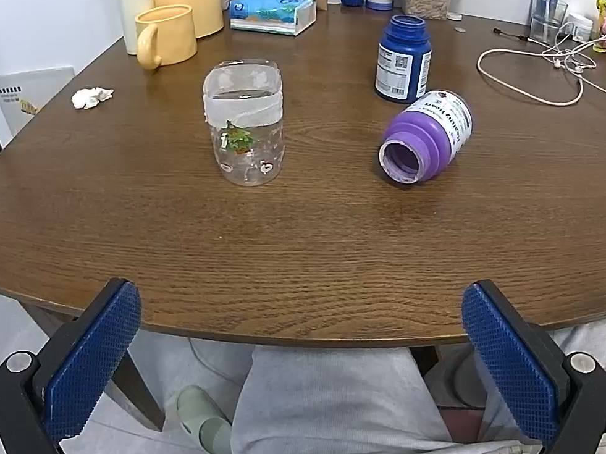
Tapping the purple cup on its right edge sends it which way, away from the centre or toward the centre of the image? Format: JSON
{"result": "toward the centre"}

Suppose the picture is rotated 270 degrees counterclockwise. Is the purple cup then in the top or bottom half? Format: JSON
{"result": "bottom"}

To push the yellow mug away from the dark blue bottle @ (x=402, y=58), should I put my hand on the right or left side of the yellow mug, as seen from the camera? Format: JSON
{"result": "right"}

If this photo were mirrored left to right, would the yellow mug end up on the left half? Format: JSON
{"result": "no"}

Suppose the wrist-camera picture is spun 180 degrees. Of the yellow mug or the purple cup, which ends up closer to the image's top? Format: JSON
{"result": "the purple cup"}

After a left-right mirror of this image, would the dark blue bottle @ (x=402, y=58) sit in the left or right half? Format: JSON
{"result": "left"}

